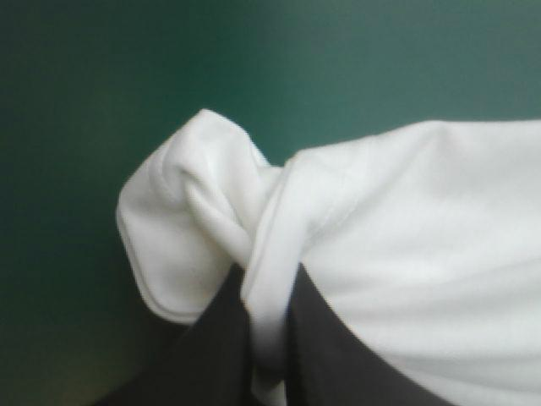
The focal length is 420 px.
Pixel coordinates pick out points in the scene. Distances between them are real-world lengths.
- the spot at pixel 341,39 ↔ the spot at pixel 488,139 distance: 2.9 inches
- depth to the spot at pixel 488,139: 5.7 inches
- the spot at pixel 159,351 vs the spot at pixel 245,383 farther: The spot at pixel 159,351
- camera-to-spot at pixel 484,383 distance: 4.8 inches
